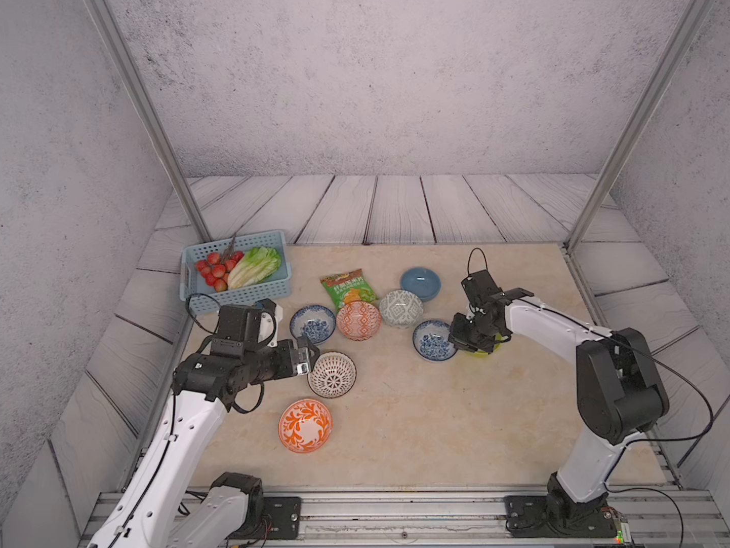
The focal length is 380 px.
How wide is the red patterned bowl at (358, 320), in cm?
11.5
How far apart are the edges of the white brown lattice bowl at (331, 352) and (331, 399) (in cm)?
10.9
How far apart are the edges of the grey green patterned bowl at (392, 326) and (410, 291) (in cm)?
10.6
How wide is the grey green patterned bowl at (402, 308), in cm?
12.1
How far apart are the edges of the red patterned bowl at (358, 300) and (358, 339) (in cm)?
10.4
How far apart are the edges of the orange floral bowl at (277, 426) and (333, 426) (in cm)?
12.1
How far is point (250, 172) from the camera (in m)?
1.073
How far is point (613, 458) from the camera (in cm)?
54.8
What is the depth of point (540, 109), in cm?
94.1
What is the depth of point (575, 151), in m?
1.026
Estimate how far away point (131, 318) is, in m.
0.858
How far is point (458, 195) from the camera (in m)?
1.130
